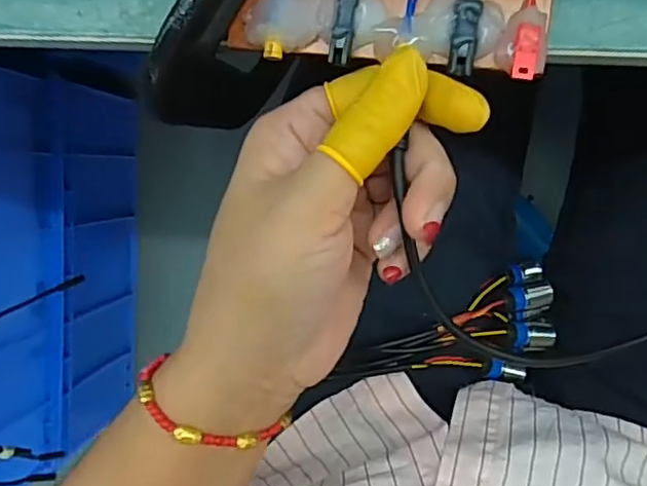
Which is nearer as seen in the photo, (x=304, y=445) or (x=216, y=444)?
(x=216, y=444)

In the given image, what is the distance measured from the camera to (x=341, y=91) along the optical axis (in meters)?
0.24

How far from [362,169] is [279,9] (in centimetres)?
7.1

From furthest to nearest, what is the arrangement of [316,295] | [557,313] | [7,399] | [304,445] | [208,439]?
[7,399], [557,313], [304,445], [208,439], [316,295]

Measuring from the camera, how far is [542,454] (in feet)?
1.08

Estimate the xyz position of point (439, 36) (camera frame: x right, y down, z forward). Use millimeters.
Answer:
(42, -75, 228)

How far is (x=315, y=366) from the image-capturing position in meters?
0.25

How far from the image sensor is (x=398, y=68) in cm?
21.7

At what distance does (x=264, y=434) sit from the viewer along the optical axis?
0.26m

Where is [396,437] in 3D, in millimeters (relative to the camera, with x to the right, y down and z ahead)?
(42, 108, 362)

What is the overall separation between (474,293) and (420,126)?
19.5cm

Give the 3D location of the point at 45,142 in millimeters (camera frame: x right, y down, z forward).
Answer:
(-338, -124, 803)

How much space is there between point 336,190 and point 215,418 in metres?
0.10

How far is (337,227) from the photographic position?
0.22m

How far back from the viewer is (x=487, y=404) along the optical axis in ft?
1.19

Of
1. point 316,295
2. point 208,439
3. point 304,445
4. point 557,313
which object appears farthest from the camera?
point 557,313

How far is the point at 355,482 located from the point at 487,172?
199mm

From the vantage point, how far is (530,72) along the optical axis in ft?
0.72

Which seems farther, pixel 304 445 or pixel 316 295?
pixel 304 445

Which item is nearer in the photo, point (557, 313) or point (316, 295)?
point (316, 295)

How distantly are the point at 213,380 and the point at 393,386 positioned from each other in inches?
6.83

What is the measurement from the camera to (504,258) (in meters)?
0.42

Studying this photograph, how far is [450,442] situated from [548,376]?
112mm
